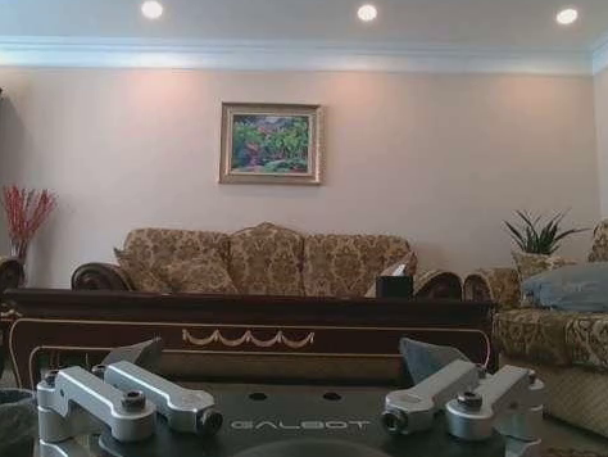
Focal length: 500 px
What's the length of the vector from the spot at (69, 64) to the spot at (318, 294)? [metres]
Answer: 2.7 metres.
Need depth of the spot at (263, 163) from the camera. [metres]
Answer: 4.0 metres.
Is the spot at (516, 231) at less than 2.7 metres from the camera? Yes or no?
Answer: No.
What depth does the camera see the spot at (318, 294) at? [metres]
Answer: 3.5 metres.
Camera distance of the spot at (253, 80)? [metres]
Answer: 4.1 metres.
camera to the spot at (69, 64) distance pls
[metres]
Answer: 4.0 metres.
